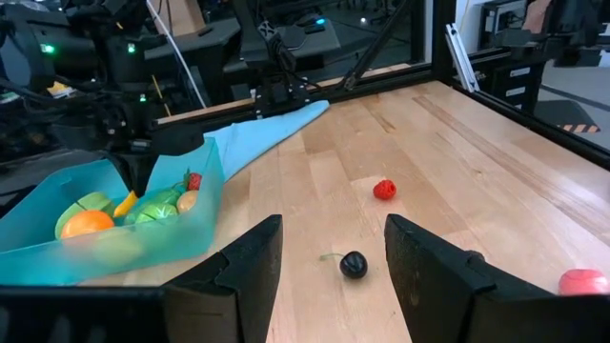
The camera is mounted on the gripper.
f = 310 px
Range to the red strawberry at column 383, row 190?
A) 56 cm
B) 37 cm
B) 37 cm
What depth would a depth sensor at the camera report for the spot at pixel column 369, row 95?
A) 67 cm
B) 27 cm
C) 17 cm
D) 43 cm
A) 67 cm
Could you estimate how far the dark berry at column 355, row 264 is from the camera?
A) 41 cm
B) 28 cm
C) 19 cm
B) 28 cm
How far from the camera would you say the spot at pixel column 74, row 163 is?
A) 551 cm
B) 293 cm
B) 293 cm
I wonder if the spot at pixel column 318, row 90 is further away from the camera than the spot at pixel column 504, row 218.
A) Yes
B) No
A) Yes
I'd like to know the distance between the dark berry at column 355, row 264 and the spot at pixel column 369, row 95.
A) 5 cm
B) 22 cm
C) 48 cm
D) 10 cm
C) 48 cm
